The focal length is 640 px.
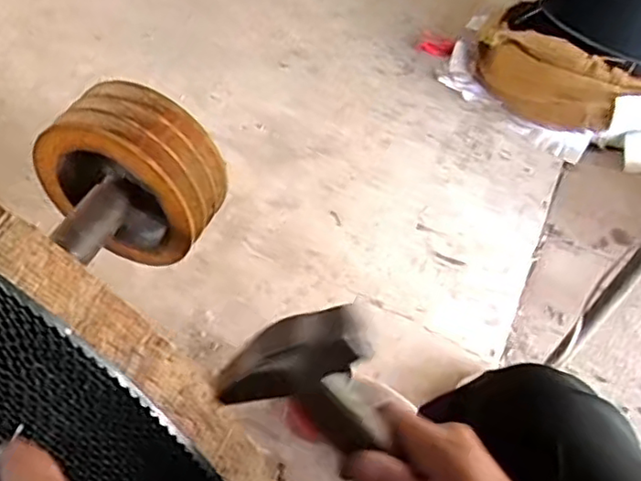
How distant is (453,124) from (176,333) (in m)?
0.789

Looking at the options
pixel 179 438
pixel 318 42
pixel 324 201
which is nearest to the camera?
pixel 179 438

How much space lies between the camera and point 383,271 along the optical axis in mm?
1180

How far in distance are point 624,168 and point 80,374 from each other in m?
1.377

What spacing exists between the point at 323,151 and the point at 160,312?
50.2cm

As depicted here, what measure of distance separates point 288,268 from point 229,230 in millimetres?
135

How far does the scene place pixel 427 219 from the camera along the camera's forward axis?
4.187ft

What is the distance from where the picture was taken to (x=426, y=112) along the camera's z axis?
1.478 m

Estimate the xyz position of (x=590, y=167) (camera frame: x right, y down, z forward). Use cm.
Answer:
(57.2, -15.4, 140.3)

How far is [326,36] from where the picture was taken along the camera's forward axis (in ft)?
5.386

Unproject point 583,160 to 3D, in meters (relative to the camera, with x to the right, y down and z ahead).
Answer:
(0.567, -0.173, 1.424)

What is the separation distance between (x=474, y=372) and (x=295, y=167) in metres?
0.541

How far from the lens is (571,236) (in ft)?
4.185

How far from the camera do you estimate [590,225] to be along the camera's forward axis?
1.295m

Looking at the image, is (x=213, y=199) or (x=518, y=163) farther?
(x=518, y=163)

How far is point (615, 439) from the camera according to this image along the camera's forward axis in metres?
0.508

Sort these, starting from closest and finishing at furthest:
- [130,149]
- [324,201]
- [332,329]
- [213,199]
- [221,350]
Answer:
[332,329] → [130,149] → [213,199] → [221,350] → [324,201]

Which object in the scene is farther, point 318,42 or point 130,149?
point 318,42

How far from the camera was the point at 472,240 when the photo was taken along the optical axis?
124.4 centimetres

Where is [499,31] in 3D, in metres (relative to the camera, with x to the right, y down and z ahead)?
(0.410, -0.479, 1.502)

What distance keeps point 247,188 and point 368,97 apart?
1.311 feet

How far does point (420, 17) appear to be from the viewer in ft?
5.949
